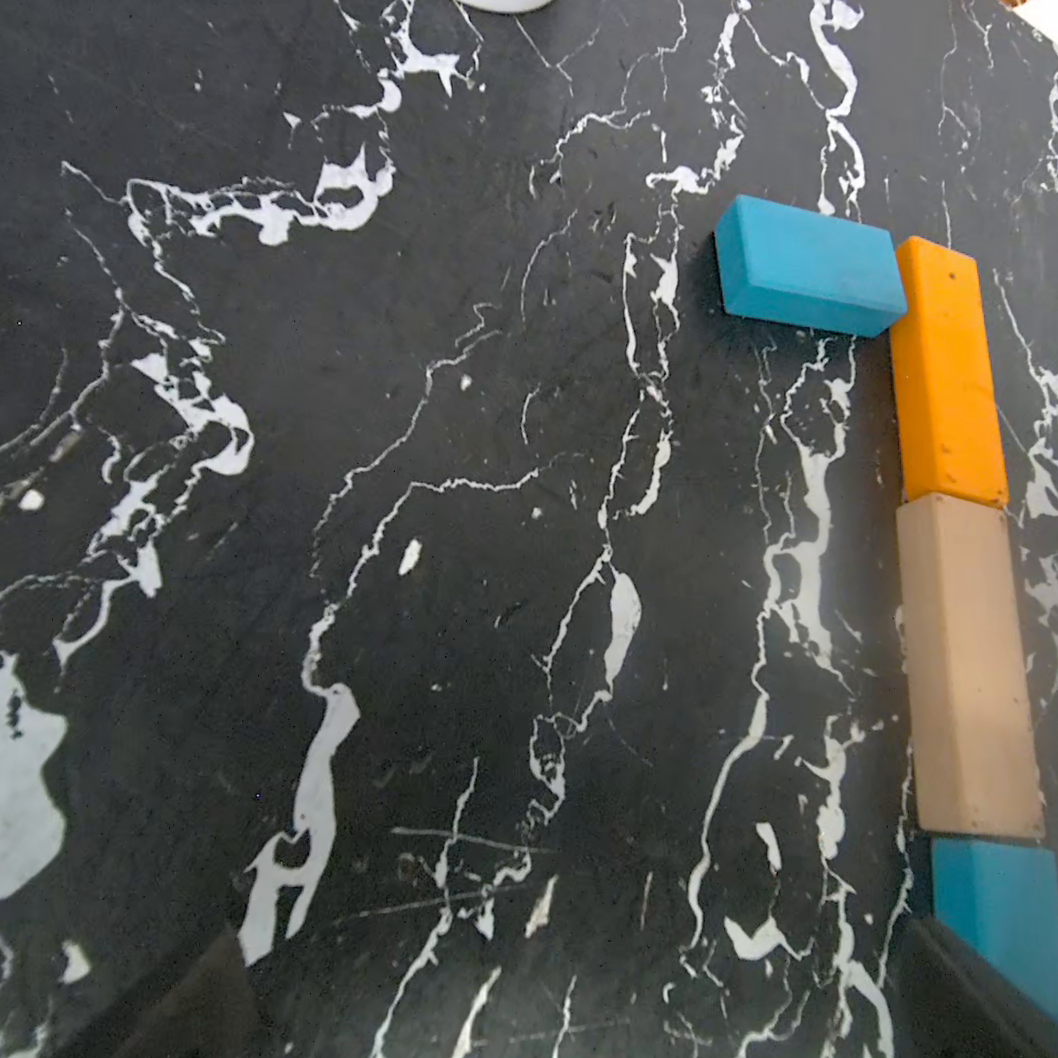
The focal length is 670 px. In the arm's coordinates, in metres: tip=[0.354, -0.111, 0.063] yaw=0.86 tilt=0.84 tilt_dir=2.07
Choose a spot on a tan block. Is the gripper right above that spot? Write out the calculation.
Tan block: pixel (976, 772)
Spot straight below the gripper: (482, 903)
Error right in the image ≈ 0.129 m
Error up in the image ≈ 0.027 m
Image right, in the arm's axes = (cos(yaw), sin(yaw)) = (cos(0.86), sin(0.86)) = (0.652, 0.758)
Image up, in the arm's axes = (-sin(yaw), cos(yaw)) = (-0.758, 0.652)
Move = error right × image right + error up × image up = 0.129 × (0.652, 0.758) + 0.027 × (-0.758, 0.652) = (0.064, 0.115) m
New position = tip + move = (0.354, -0.111) + (0.064, 0.115) = (0.418, 0.004) m
Distance to move = √(0.064² + 0.115²) = 0.132 m
Lined up (within 0.02 m)? 0.132 ≥ 0.02, so no
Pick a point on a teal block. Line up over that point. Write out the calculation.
Teal block: pixel (809, 268)
Spot straight below the gripper: (482, 903)
Error right in the image ≈ 0.090 m
Error up in the image ≈ 0.165 m
Image right, in the arm's axes = (cos(yaw), sin(yaw)) = (cos(0.86), sin(0.86)) = (0.652, 0.758)
Image up, in the arm's axes = (-sin(yaw), cos(yaw)) = (-0.758, 0.652)
Move = error right × image right + error up × image up = 0.090 × (0.652, 0.758) + 0.165 × (-0.758, 0.652) = (-0.066, 0.176) m
New position = tip + move = (0.354, -0.111) + (-0.066, 0.176) = (0.288, 0.065) m
Distance to move = √((-0.066)² + 0.176²) = 0.188 m
Lined up before moving (within 0.02 m)? 0.188 ≥ 0.02, so no
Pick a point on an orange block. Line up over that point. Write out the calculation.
Orange block: pixel (949, 455)
Spot straight below the gripper: (482, 903)
Error right in the image ≈ 0.137 m
Error up in the image ≈ 0.114 m
Image right, in the arm's axes = (cos(yaw), sin(yaw)) = (cos(0.86), sin(0.86)) = (0.652, 0.758)
Image up, in the arm's axes = (-sin(yaw), cos(yaw)) = (-0.758, 0.652)
Move = error right × image right + error up × image up = 0.137 × (0.652, 0.758) + 0.114 × (-0.758, 0.652) = (0.003, 0.178) m
New position = tip + move = (0.354, -0.111) + (0.003, 0.178) = (0.357, 0.067) m
Distance to move = √(0.003² + 0.178²) = 0.178 m
Lined up before moving (within 0.02 m)? 0.178 ≥ 0.02, so no
